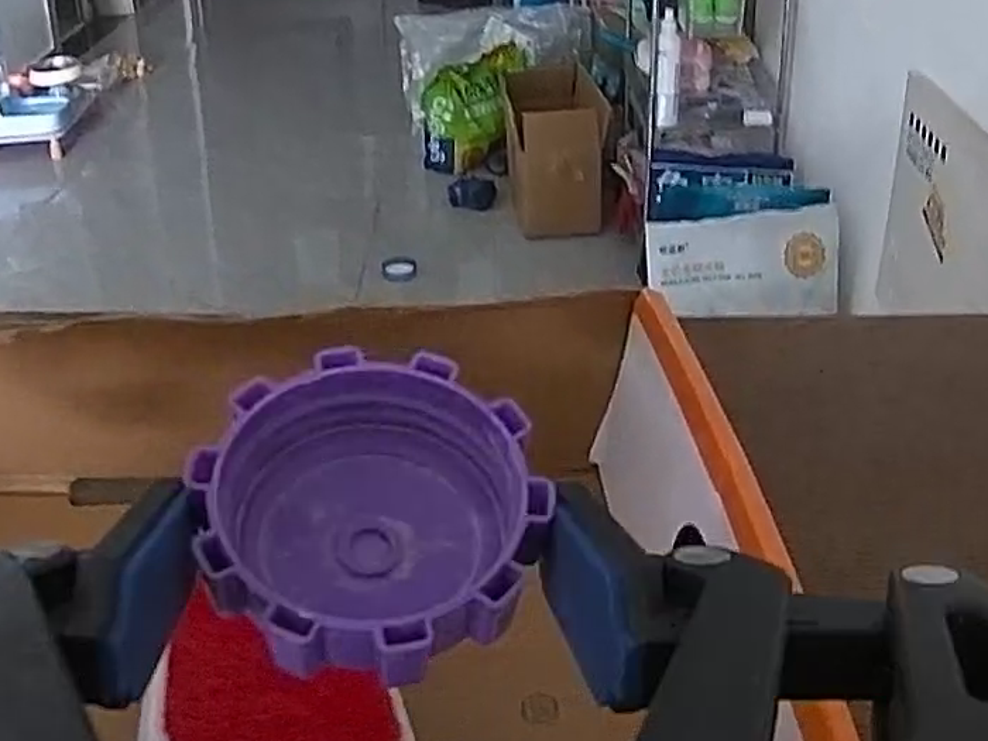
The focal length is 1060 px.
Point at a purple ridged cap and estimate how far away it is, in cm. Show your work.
Location: (370, 504)
Opposite edges: (207, 582), (524, 455)
Span in pixels = √((524 − 207)² + (582 − 455)²) = 341 px
Physical span ≈ 4.6 cm
Depth = focal length × physical span ÷ span in pixels = 1060 × 4.6 ÷ 341 = 14.3 cm
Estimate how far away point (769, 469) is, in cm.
34.0
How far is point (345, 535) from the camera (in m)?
0.14
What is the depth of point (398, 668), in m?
0.12
